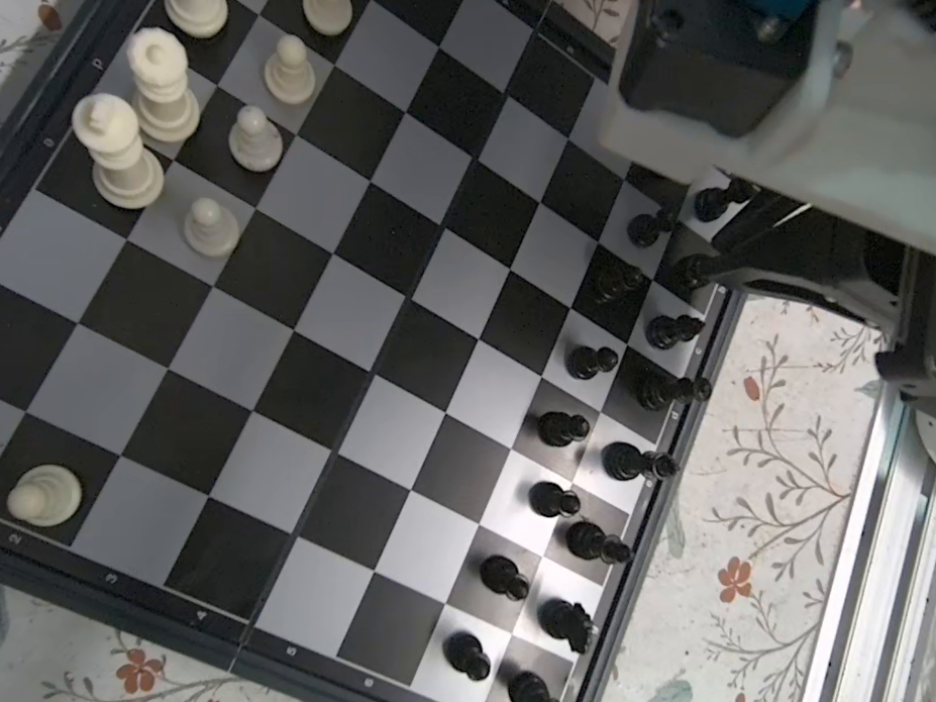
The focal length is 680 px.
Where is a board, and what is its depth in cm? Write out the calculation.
Location: (287, 402)
Edges: (1, 131), (640, 381)
Apparent size = √((640 − 1)² + (381 − 131)²) = 686 px
Real size ≈ 22.0 cm
Depth = focal length × real size / apparent size = 680 × 22.0 / 686 = 21.8 cm
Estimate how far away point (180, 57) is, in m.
0.179
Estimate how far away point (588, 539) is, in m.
0.246
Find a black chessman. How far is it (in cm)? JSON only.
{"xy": [469, 660], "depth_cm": 22.0}
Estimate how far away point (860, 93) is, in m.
0.142
